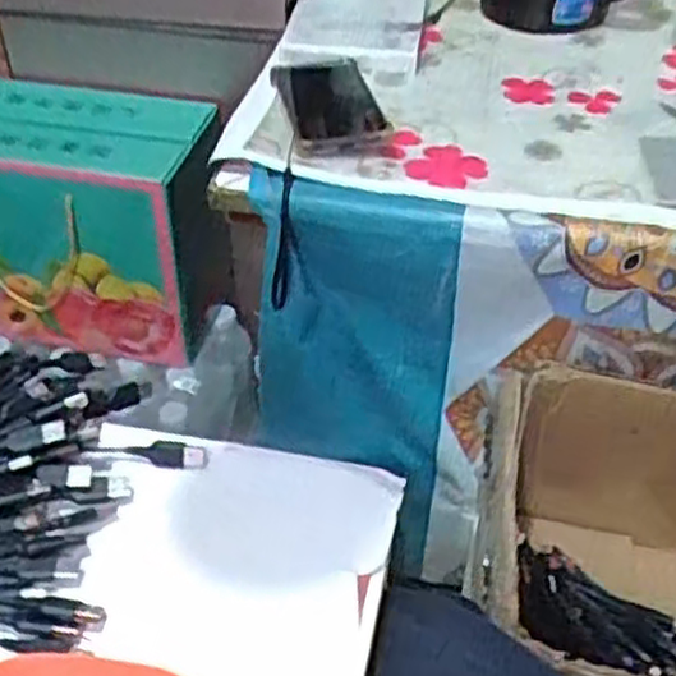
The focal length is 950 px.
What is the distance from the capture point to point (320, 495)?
1.772 ft

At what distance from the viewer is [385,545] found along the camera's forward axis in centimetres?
50.3

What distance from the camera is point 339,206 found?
2.427ft

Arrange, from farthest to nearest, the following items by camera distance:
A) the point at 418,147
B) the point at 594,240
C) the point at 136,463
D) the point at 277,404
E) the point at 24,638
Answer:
the point at 277,404
the point at 418,147
the point at 594,240
the point at 136,463
the point at 24,638

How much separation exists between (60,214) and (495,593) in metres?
0.555

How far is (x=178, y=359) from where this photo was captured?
102.8 cm

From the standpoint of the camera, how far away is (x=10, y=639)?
457 millimetres

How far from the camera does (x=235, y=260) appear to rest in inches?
42.92

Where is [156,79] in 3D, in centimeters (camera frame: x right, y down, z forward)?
(-19.1, -27.0, 99.9)

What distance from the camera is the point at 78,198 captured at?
2.953ft

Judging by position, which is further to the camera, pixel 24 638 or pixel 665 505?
pixel 665 505

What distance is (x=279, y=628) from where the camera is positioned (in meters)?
0.469

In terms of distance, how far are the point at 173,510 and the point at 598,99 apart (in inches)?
22.53

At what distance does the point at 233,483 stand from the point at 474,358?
33.9cm

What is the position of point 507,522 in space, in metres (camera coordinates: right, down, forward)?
(0.116, 0.126, 0.645)

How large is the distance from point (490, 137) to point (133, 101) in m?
0.383

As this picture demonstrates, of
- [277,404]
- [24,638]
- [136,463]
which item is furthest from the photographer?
[277,404]

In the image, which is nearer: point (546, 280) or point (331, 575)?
point (331, 575)

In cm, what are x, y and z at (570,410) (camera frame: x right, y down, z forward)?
(19.4, 6.1, 79.6)

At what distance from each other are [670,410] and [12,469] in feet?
1.753

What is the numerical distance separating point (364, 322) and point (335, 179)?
130mm

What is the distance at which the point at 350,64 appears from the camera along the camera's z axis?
2.869ft

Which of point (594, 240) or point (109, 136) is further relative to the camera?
point (109, 136)
